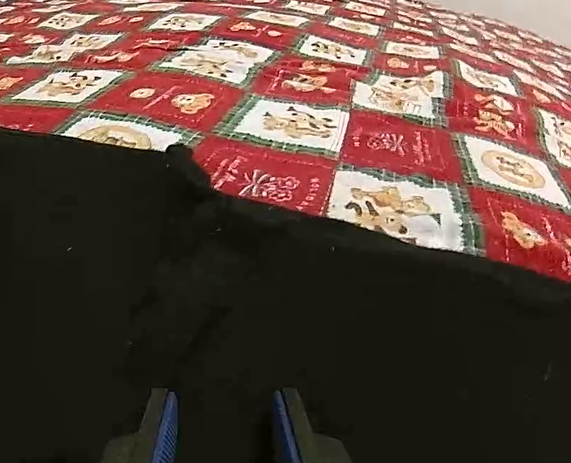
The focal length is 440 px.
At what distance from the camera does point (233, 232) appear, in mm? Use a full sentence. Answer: In camera coordinates, point (233, 232) has a depth of 171mm.
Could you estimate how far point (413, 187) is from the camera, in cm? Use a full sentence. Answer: Measured from the camera, point (413, 187) is 25.9cm away.
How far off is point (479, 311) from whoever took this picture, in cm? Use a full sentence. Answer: Looking through the camera, point (479, 311) is about 15.0cm away.
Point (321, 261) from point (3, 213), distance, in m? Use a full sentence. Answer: Between point (321, 261) and point (3, 213), the distance is 0.139m.
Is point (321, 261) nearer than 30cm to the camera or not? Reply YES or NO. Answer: YES
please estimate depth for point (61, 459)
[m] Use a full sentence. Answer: The camera is separated from point (61, 459) by 0.106m.
